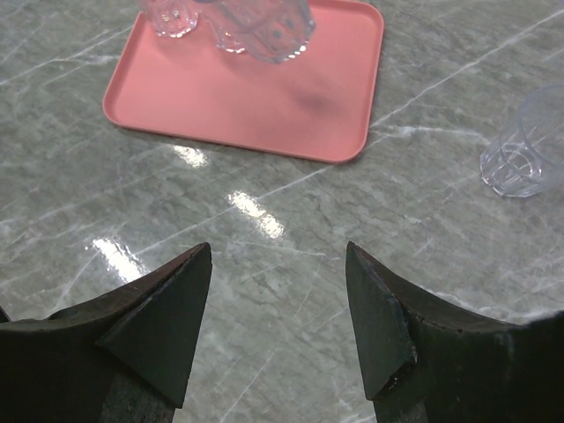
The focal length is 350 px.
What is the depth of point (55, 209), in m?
0.379
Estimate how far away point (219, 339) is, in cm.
33.3
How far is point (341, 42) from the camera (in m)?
0.423
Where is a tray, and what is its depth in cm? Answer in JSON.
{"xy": [304, 107], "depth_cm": 39.9}
